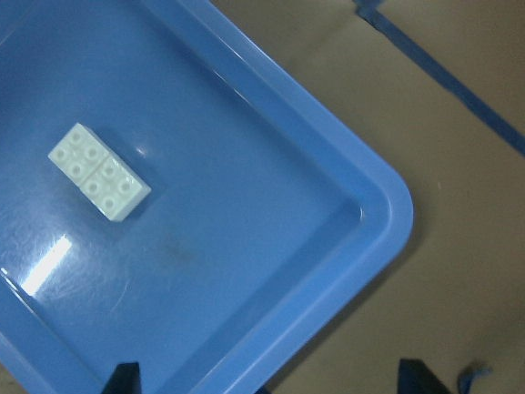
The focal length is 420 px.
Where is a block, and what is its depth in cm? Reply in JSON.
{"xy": [105, 179], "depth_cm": 28.0}
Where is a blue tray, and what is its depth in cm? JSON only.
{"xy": [273, 214], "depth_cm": 28.7}
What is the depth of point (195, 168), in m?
0.295
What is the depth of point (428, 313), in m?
0.273
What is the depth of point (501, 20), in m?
0.274
